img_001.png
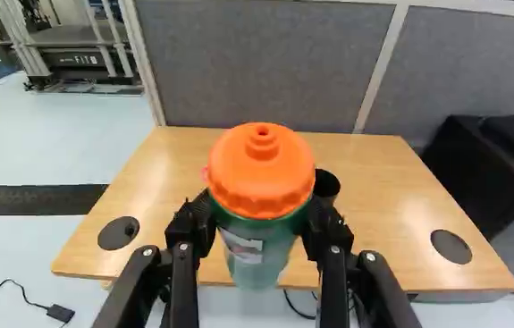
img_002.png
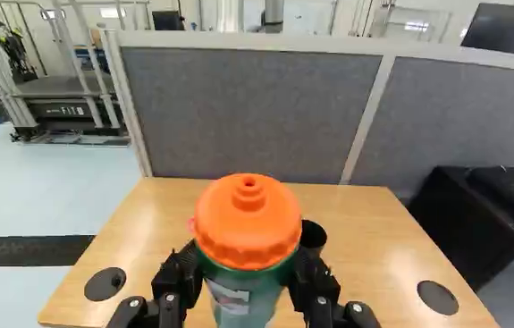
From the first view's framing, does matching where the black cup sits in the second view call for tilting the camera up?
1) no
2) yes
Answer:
2)
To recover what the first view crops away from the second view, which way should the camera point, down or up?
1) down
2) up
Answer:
2)
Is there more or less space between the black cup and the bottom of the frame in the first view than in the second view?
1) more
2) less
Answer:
1)
